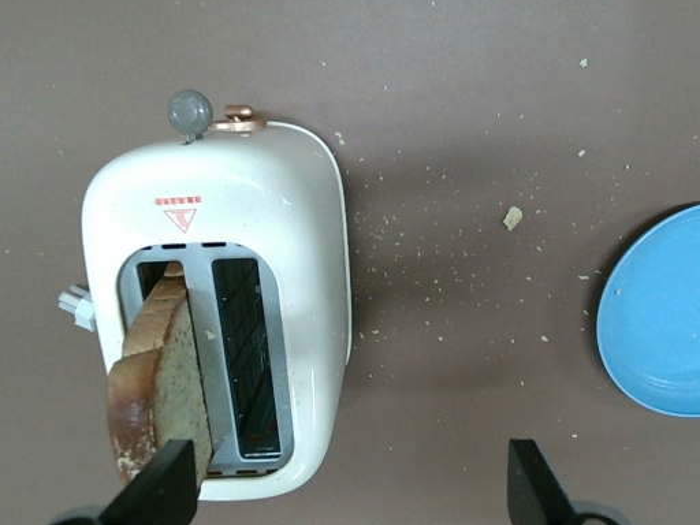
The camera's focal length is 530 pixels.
(1) Say the depth of the surface at (264,97).
Solution: 41.7 centimeters.
(2) The surface at (682,279) is it farther from camera than the surface at (492,509)? Write 1 for yes and 0 for no.
Solution: 0
(3) What is the direct line distance between the surface at (264,97) and the surface at (492,509)?
Solution: 44.5 centimeters.
(4) Out of the surface at (233,487) and the surface at (625,451), which is closer in?
Solution: The surface at (233,487).
(5) what's the real distance the surface at (682,279) to the surface at (233,487)
Solution: 39.1 centimeters.
(6) Checking: how far is the surface at (445,327) from my camera right now?
Solution: 46.7 centimeters.
